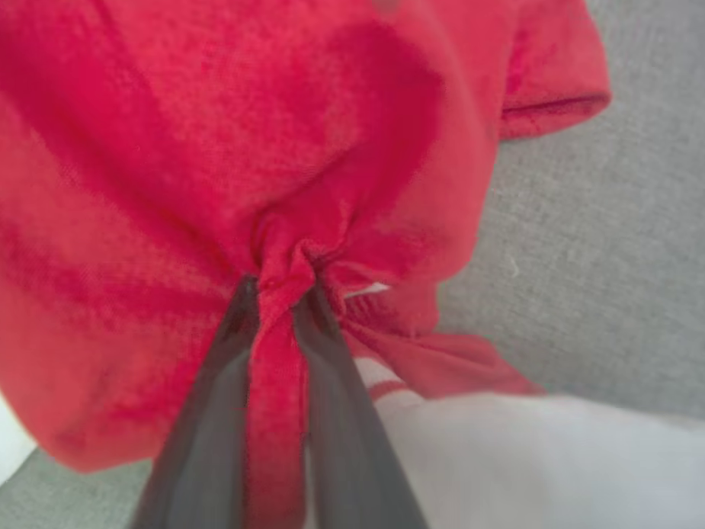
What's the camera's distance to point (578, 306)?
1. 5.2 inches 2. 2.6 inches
1
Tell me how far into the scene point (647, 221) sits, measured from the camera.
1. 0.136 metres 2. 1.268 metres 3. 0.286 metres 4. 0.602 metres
1
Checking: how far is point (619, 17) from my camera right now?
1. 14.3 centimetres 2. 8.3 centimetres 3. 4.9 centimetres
1
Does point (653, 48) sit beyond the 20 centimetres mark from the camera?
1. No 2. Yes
1
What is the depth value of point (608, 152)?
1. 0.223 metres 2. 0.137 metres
2
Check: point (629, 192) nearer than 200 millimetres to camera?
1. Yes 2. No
1
